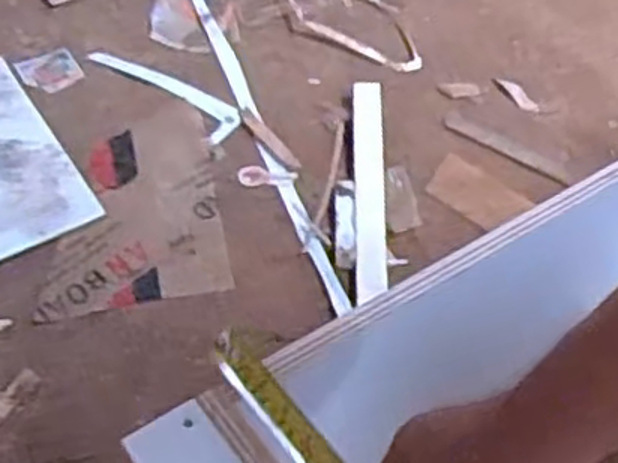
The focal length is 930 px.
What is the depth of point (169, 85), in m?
1.194
